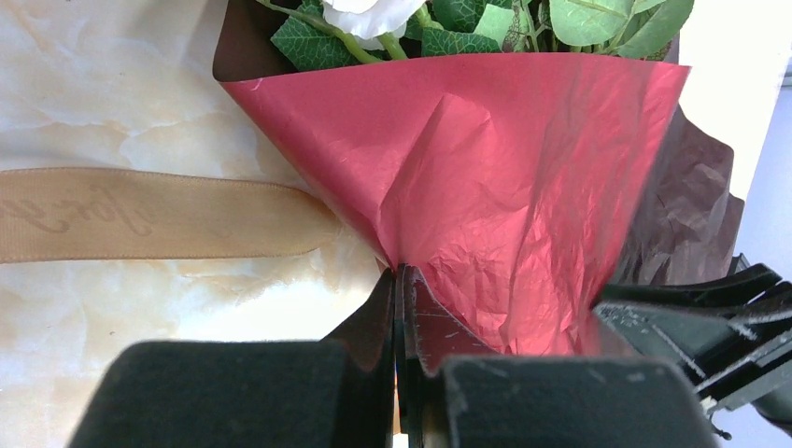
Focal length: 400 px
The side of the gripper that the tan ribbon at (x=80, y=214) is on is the left.
